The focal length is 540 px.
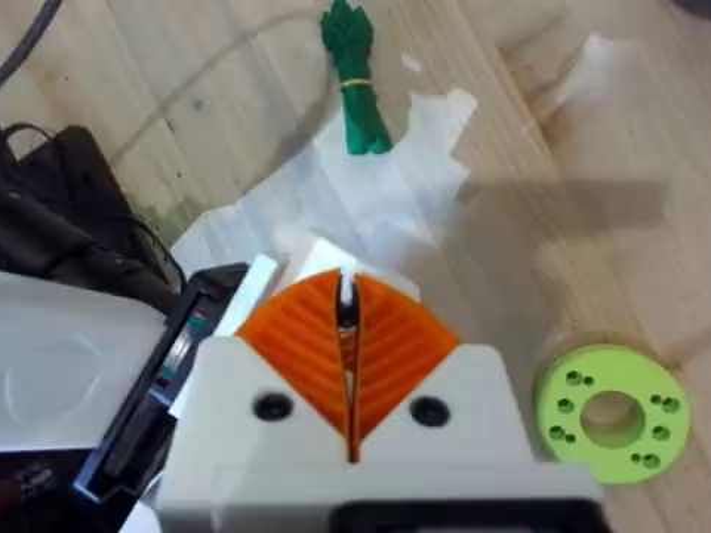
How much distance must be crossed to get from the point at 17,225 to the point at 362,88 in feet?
0.73

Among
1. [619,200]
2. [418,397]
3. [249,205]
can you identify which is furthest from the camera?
[249,205]

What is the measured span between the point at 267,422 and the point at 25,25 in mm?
442

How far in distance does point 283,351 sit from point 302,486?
0.05m

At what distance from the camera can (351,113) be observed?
1.170 ft

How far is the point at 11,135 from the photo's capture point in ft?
1.38

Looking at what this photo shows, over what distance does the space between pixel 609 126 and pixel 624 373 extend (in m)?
0.15

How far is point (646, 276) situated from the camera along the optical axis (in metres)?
0.35

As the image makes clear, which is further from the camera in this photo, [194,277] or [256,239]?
[256,239]

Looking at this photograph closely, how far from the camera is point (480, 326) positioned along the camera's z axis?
376 mm

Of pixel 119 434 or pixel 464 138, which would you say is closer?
pixel 119 434

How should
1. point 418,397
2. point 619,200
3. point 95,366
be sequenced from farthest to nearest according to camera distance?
point 619,200 > point 95,366 > point 418,397

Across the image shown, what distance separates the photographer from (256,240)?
15.67 inches

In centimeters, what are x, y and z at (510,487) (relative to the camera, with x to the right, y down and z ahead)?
(2.6, 3.8, 9.4)

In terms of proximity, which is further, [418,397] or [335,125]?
[335,125]

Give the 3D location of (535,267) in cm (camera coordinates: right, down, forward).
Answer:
(11.9, 0.0, 36.5)

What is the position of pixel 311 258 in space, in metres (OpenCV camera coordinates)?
(-0.018, -0.003, 0.217)

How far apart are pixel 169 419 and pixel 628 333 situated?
0.953 ft

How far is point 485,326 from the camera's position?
14.79 inches

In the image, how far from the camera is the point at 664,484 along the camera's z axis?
0.37m

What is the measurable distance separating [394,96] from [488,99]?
61 mm

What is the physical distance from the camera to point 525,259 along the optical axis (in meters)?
0.37

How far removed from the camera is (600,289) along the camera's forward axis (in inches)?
14.14
